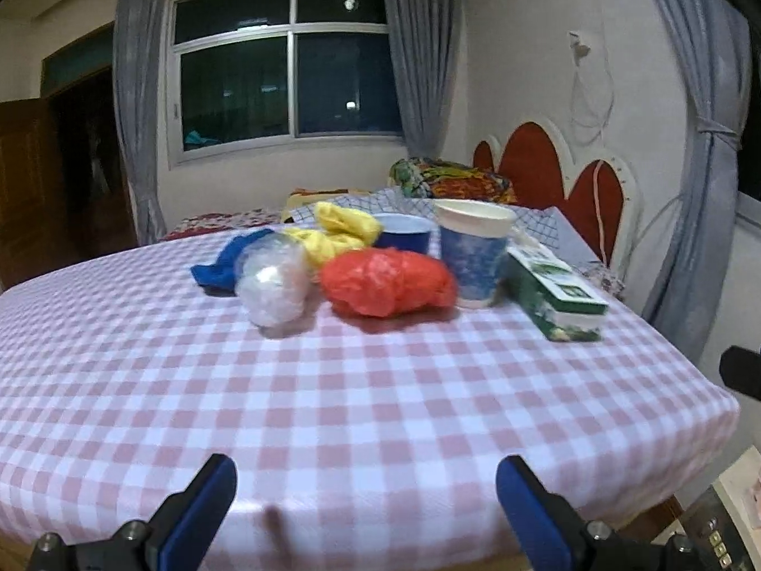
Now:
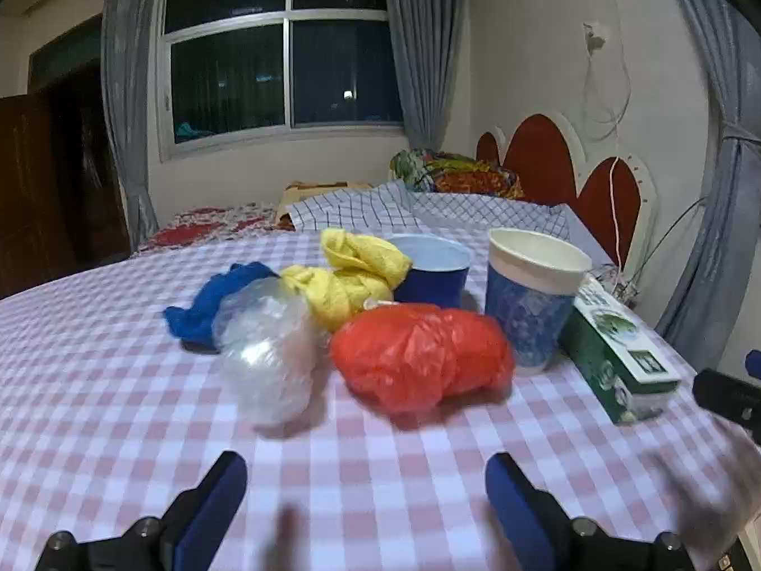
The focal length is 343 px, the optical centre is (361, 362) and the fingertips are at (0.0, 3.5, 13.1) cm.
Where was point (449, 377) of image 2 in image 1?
[400, 288]
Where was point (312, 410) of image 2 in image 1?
[304, 320]
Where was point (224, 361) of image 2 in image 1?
[242, 286]
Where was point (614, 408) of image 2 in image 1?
[545, 326]
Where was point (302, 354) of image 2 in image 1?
[298, 278]
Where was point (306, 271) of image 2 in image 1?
[304, 231]
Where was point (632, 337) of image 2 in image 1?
[563, 277]
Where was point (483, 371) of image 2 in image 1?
[428, 289]
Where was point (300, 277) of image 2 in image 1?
[299, 233]
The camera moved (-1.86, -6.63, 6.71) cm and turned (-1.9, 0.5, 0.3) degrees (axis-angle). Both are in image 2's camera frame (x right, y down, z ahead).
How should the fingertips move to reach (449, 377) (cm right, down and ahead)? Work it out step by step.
Match in image 1: (400, 288)
Lens distortion: small
Without the rotation = (400, 288) rotated by (1.9, -0.5, -0.3) degrees = (397, 276)
Disparity in y = 276 − 377 = -101 px
Pixels from centre = 276 − 362 = -86 px
Depth = (focal length × move down − pixels from centre × move ahead) / disparity = (343 × (-6.63) − (-86) × 6.71) / (-101) = (-2274.09 − (-577.06)) / (-101) = -1697.03 / (-101) = 16.8 cm
Right of the camera = (x − centre x) × depth / focal length = (449 − 361) × 16.8 / 343 = 4.3 cm
Down from the camera = (y − centre y) × depth / focal length = (377 − 362) × 16.8 / 343 = 0.7 cm
Offset = (right, down, depth) − fingertips = (4.3, 0.7, 16.8) − (0.0, 3.5, 13.1) = (4.3, -2.8, 3.7) cm
Would the fingertips close on that exact spot? no
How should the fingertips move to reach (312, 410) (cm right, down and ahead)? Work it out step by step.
Match in image 1: (304, 320)
Lens distortion: small
Without the rotation = (304, 320) rotated by (1.9, -0.5, -0.3) degrees = (300, 309)
Disparity in y = 309 − 410 = -101 px
Pixels from centre = 309 − 362 = -53 px
Depth = (focal length × move down − pixels from centre × move ahead) / disparity = (343 × (-6.63) − (-53) × 6.71) / (-101) = (-2274.09 − (-355.63)) / (-101) = -1918.46 / (-101) = 19.0 cm
Right of the camera = (x − centre x) × depth / focal length = (312 − 361) × 19.0 / 343 = -2.7 cm
Down from the camera = (y − centre y) × depth / focal length = (410 − 362) × 19.0 / 343 = 2.7 cm
Offset = (right, down, depth) − fingertips = (-2.7, 2.7, 19.0) − (0.0, 3.5, 13.1) = (-2.7, -0.8, 5.9) cm
Would the fingertips close on that exact spot? no
